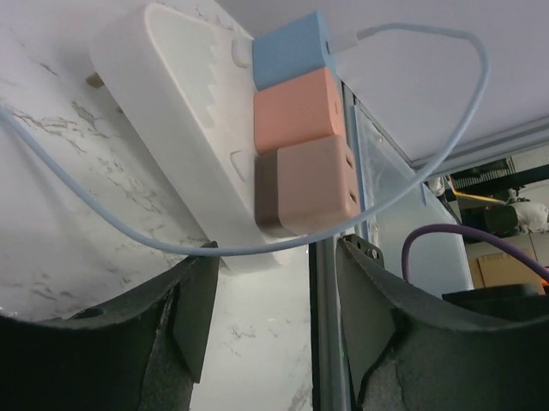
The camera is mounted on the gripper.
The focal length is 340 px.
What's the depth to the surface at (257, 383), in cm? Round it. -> About 18 cm from the camera.
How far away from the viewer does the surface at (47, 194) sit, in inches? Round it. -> Looks like 5 in.
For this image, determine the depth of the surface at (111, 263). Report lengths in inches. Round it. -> Maybe 5 in.
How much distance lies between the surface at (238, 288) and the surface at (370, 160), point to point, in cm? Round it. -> 27 cm or so.
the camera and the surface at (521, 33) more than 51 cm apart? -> Nope.
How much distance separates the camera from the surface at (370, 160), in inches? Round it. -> Estimated at 16 in.
